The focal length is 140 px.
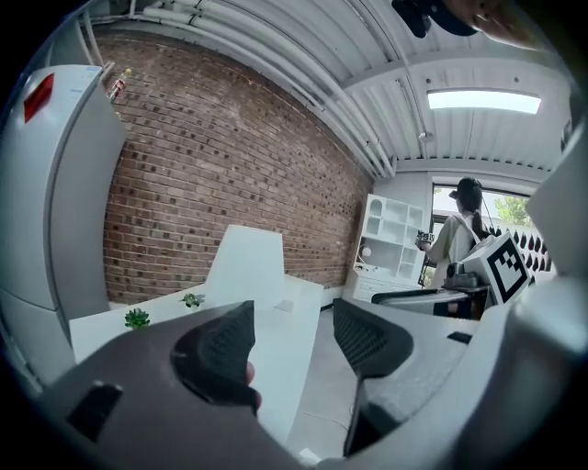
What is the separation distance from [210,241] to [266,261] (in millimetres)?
827

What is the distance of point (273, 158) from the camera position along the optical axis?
3.796ft

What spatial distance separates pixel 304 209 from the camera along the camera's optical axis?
1.48m

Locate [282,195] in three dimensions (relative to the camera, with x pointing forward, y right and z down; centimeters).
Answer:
(128.0, -12.2, -35.7)

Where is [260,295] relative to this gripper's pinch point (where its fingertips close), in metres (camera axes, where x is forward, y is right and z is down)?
(0.188, -0.088, 0.091)

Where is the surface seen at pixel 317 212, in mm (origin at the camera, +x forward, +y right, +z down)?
(1620, 260, -240)

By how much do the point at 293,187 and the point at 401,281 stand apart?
1850 mm

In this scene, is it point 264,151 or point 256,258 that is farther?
point 264,151

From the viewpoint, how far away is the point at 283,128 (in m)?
1.16

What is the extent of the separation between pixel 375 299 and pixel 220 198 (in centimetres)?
107.7

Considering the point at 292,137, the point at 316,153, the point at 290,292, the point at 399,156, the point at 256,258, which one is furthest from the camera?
the point at 399,156

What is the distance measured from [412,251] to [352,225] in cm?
107.3

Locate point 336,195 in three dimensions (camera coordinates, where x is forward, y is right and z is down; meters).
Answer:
(1.822, 0.564, -0.517)

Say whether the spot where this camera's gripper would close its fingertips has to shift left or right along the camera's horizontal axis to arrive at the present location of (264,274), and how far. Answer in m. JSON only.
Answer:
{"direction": "left", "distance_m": 0.082}

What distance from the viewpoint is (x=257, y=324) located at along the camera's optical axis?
0.46m

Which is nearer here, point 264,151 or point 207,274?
point 207,274

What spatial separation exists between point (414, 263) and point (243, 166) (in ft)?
8.36

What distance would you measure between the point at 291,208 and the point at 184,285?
114.3 cm

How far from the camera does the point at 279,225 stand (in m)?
1.31

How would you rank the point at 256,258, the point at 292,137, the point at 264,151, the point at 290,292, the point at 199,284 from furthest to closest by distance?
the point at 292,137 > the point at 264,151 > the point at 199,284 > the point at 290,292 > the point at 256,258

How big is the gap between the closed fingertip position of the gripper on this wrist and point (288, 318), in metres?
0.54

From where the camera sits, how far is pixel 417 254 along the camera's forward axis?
5.667 ft

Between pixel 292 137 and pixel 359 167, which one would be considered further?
pixel 359 167

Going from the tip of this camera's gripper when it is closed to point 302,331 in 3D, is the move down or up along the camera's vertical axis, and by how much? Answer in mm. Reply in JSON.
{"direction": "down", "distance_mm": 331}

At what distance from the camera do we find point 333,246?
6.337 feet

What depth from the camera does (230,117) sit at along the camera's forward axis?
33.39 inches

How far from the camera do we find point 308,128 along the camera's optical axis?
1350 mm
